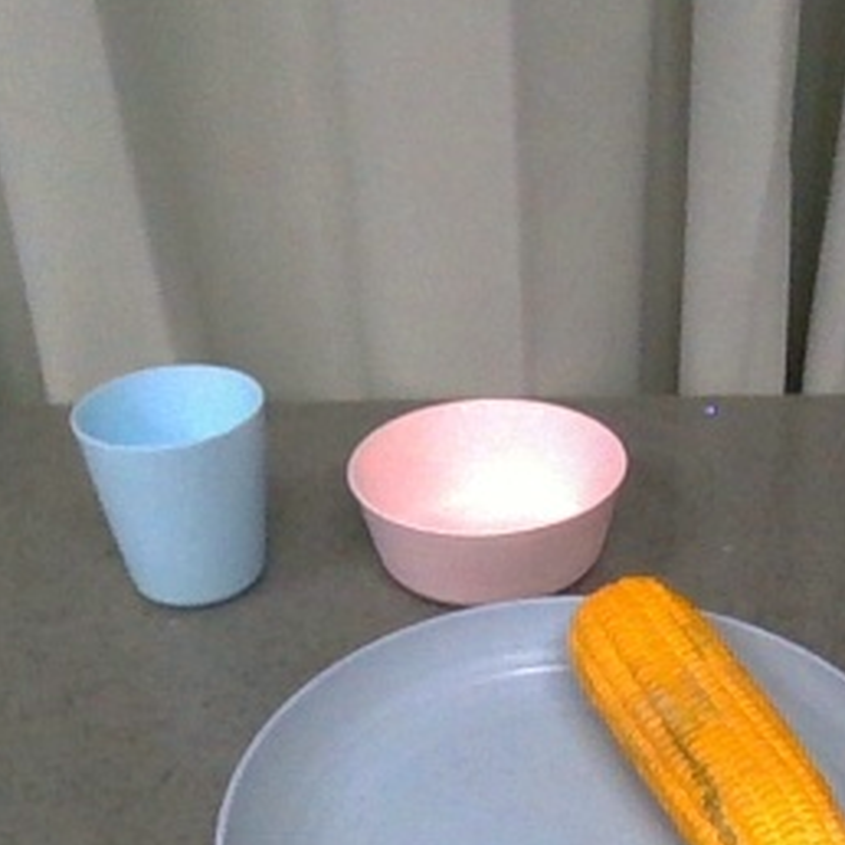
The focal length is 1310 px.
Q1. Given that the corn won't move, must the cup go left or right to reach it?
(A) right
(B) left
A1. A

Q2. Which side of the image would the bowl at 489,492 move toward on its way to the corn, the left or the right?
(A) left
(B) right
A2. B

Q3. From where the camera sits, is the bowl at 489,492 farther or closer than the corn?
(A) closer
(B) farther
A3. B

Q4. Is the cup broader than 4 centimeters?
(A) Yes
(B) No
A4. A

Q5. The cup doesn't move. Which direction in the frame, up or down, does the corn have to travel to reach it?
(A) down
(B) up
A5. B

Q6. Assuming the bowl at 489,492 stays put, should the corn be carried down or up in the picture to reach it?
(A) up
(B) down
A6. A

